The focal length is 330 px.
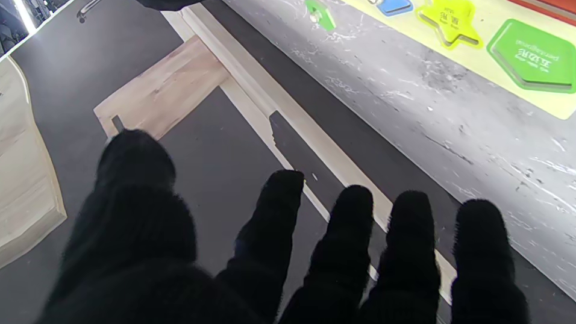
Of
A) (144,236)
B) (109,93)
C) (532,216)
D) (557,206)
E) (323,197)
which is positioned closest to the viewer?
(144,236)

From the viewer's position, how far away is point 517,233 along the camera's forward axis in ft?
1.317

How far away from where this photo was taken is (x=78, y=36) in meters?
0.914

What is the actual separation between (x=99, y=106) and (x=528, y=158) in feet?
2.839

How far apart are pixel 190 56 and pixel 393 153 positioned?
0.520 m

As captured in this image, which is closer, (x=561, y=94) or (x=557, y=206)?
(x=561, y=94)

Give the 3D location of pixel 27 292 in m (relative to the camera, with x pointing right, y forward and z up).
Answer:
(-0.558, 0.701, -0.278)

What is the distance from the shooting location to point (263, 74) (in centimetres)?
68.8

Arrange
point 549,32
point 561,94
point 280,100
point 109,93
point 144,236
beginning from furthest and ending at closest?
point 109,93 > point 280,100 > point 561,94 > point 549,32 > point 144,236

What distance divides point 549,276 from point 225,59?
2.222 ft

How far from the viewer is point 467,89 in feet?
0.830

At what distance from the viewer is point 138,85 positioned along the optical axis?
2.585 ft

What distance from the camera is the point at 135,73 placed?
80.3 centimetres

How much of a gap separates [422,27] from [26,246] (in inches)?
35.78

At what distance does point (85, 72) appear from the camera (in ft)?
2.811

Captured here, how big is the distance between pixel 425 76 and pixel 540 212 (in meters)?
0.172

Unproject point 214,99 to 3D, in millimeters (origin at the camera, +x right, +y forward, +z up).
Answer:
(-160, 711, 139)

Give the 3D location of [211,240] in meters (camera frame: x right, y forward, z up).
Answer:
(-0.144, 0.620, -0.145)

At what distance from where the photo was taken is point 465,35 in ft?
0.661

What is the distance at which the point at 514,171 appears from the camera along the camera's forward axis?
293mm

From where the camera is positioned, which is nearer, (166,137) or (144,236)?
(144,236)

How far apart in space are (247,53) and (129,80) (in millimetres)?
319

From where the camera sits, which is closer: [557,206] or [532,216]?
[557,206]
